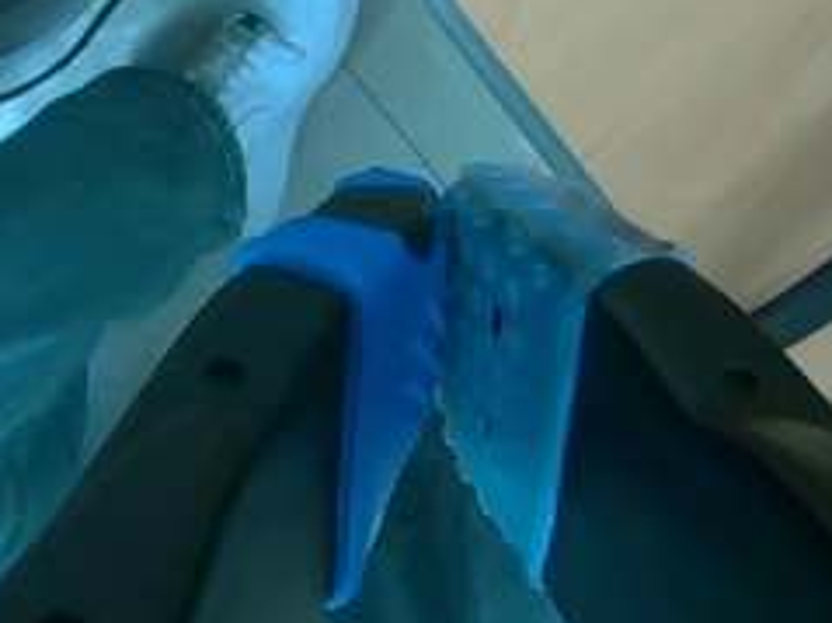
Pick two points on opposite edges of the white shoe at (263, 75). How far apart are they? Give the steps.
Actual span ≈ 9.3 cm
Endpoints: (208, 53), (314, 96)
Span in pixels = √((314 − 208)² + (96 − 53)²) = 114 px
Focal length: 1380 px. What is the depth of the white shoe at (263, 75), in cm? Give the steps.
Distance = focal length × actual span / span in pixels = 1380 × 9.3 / 114 = 112.6 cm
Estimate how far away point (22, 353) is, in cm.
86.1
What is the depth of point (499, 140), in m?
1.181
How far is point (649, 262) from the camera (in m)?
0.107
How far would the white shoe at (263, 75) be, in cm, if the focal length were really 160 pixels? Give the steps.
Distance = focal length × actual span / span in pixels = 160 × 9.3 / 114 = 13.1 cm
